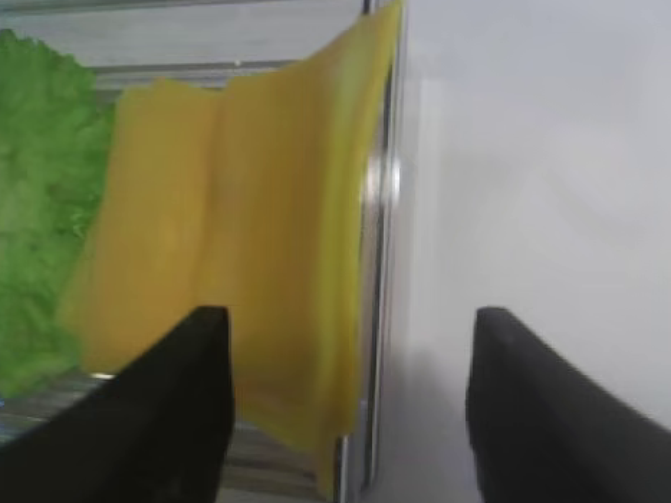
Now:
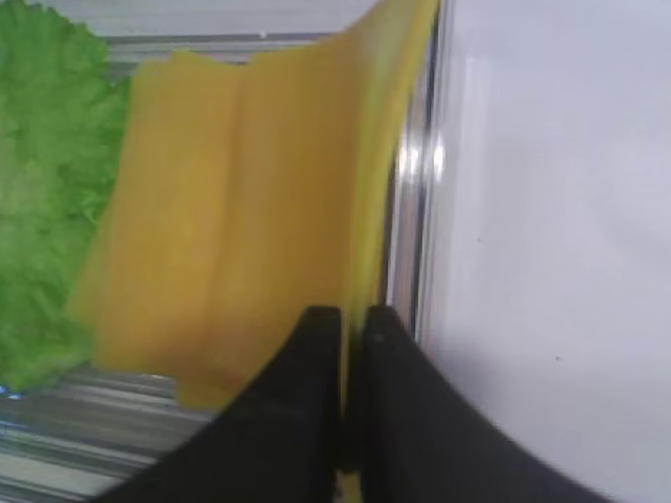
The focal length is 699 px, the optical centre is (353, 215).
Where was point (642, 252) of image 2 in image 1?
[580, 250]
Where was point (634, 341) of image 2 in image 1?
[575, 330]
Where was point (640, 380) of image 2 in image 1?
[581, 364]
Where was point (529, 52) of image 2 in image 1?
[475, 75]
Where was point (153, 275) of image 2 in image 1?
[137, 282]
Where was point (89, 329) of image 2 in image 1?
[78, 336]
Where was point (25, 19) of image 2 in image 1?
[16, 52]
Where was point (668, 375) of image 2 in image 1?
[606, 359]
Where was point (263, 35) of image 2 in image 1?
[238, 63]
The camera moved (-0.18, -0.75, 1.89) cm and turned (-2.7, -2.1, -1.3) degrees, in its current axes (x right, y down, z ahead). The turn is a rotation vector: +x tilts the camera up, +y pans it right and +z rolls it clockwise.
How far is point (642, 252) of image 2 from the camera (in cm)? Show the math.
Match in image 1: (580, 250)
Lens distortion: small
Corrected for the turn = (580, 250) rotated by (2.7, 2.1, 1.3) degrees = (608, 223)
Shift in x = 608 − 642 = -34 px
Pixels from centre = 608 − 353 = 255 px
Depth = (focal length × move right − pixels from centre × move ahead) / shift = (699 × (-0.18) − 255 × 1.89) / (-34) = (-125.82 − 481.95) / (-34) = -607.77 / (-34) = 17.9 cm
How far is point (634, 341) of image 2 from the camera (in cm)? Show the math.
Match in image 1: (575, 330)
Lens distortion: small
Corrected for the turn = (575, 330) rotated by (2.7, 2.1, 1.3) degrees = (600, 303)
Shift in y = 303 − 341 = -38 px
Pixels from centre = 303 − 215 = 88 px
Depth = (focal length × move down − pixels from centre × move ahead) / shift = (699 × (-0.75) − 88 × 1.89) / (-38) = (-524.25 − 166.32) / (-38) = -690.57 / (-38) = 18.2 cm
